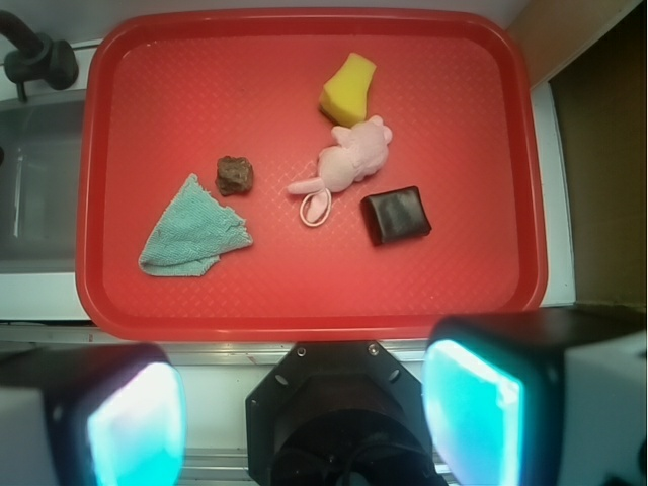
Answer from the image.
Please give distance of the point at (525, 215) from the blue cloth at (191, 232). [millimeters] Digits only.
290
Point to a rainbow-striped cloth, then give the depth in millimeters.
Rainbow-striped cloth not found.
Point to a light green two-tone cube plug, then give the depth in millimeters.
Can't see any light green two-tone cube plug.
